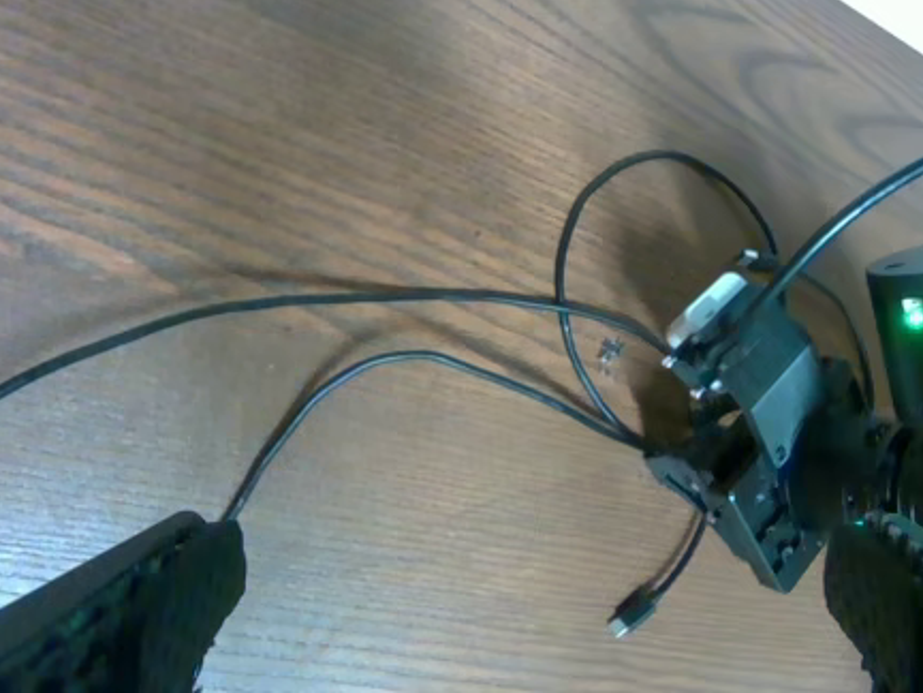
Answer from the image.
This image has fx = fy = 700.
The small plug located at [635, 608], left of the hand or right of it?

right

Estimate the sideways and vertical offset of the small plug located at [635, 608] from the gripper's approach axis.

right: 2.1 inches, down: 9.8 inches

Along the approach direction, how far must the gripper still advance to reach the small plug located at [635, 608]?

8.0 inches

